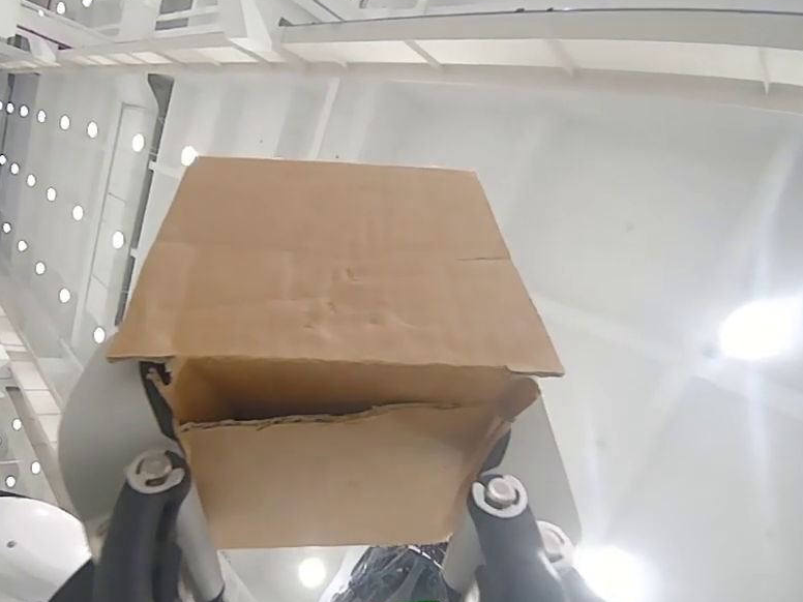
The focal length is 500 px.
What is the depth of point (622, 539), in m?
4.495
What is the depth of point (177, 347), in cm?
9.3
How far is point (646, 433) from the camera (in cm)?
432.9
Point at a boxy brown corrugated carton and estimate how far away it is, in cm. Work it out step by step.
Location: (349, 332)
Edge pixels: (109, 350), (559, 363)
Span in the image = sqrt((559 - 109)^2 + (363 - 350)^2) = 450 px
True span ≈ 8.6 cm
Distance from the camera = focal length * true span / span in the image = 500 * 8.6 / 450 = 9.6 cm
